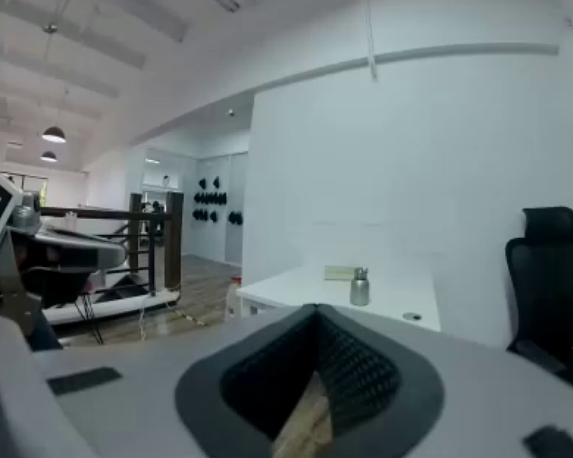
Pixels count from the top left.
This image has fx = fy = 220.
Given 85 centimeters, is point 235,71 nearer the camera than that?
No
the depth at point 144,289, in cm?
That's 264.7 centimeters.
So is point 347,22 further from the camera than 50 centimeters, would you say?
Yes
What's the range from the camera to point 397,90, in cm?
Close to 111.6 centimeters.
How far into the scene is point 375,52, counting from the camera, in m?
It's roughly 1.121 meters from the lens.
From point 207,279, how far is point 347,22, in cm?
Just about 396.1 centimeters.
